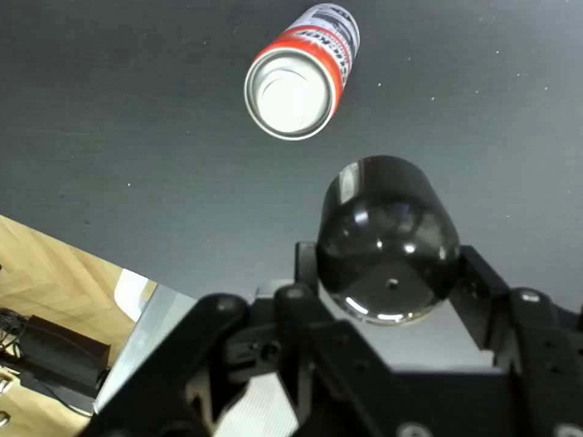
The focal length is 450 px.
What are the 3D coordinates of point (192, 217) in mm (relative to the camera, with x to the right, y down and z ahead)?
(-108, -1, 491)

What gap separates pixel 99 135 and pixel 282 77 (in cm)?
30.7

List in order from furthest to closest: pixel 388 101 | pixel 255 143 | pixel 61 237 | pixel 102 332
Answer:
pixel 102 332 → pixel 61 237 → pixel 255 143 → pixel 388 101

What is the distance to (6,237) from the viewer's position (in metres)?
1.743

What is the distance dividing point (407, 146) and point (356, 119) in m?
0.051

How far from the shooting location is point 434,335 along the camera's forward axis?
1.694 ft

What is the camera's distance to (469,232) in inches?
16.89

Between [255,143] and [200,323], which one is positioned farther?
[255,143]

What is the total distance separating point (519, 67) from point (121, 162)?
0.382 meters

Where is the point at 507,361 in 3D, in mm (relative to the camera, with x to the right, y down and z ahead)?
(54, 36, 109)

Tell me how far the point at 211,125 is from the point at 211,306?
1.097ft

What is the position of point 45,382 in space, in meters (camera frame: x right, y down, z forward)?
(-1.096, 0.733, 2.020)

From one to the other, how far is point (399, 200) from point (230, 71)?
0.286 meters

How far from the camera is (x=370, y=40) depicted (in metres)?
0.353

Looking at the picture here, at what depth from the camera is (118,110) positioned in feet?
1.435

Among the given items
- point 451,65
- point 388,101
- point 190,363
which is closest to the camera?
point 190,363

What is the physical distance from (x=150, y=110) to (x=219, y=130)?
6.8 cm

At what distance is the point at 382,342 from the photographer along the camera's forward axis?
1.774 ft

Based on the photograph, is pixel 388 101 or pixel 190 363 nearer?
pixel 190 363

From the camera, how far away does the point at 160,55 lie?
0.397 m

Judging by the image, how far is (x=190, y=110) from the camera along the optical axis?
0.420 meters

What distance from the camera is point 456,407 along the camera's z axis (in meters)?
0.085

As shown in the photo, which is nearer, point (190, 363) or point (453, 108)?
point (190, 363)
